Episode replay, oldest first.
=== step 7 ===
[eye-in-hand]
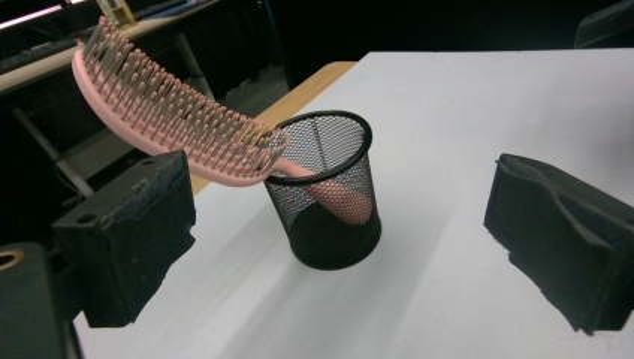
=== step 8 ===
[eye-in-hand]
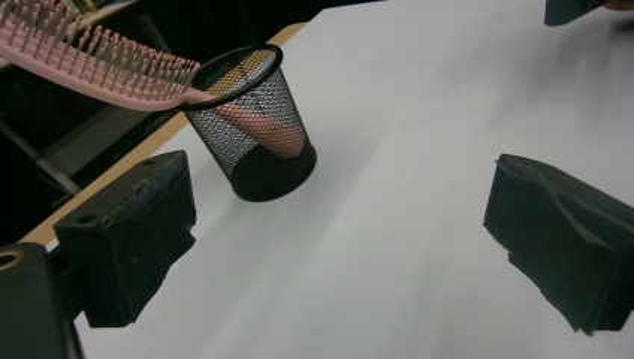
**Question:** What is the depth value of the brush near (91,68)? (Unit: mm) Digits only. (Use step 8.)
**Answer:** 181

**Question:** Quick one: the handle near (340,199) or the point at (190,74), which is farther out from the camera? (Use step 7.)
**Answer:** point at (190,74)

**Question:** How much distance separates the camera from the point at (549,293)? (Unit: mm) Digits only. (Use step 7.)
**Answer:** 75

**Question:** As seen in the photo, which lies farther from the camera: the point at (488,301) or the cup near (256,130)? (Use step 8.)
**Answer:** cup near (256,130)

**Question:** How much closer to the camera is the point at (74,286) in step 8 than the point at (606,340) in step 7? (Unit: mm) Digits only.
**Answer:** 123

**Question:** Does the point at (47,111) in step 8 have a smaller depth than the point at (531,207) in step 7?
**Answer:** no

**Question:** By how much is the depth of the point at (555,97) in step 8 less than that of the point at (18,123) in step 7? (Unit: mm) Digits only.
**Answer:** 958

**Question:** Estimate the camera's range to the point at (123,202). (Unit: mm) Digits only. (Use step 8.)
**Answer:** 67

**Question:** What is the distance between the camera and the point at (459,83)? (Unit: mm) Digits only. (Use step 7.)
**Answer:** 454

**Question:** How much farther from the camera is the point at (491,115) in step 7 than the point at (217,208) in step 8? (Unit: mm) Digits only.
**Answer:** 89

